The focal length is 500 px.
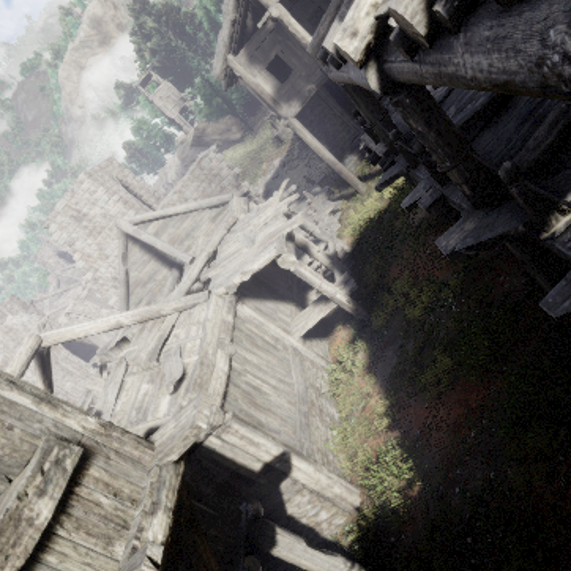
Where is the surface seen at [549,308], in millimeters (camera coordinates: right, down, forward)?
(2346, 194, 4328)

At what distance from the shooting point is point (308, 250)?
17021 millimetres

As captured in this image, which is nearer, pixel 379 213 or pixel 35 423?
pixel 35 423

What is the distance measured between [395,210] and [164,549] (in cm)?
1512

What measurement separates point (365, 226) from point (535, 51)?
1706 centimetres

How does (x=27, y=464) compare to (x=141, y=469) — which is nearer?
(x=27, y=464)

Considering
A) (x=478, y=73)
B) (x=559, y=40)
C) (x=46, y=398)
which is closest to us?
(x=559, y=40)

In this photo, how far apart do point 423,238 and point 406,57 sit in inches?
437

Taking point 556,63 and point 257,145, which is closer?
point 556,63

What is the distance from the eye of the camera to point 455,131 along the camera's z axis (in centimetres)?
561

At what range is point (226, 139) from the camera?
193 ft

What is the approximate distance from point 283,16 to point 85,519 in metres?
16.6

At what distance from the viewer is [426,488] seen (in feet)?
31.6

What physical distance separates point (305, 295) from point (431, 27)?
1620cm

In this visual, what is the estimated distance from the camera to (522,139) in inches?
245

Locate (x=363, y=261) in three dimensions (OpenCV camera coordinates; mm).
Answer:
(2876, -937, 18170)

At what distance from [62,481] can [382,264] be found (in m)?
13.2

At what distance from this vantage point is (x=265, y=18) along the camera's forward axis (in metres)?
16.6

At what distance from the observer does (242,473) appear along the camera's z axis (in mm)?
11489

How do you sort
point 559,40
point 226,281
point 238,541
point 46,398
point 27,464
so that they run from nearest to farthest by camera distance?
point 559,40 → point 27,464 → point 46,398 → point 238,541 → point 226,281

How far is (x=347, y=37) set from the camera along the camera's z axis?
5121 mm

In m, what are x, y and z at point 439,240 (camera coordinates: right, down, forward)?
(2.01, -0.60, 6.41)

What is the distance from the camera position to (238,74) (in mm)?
19840
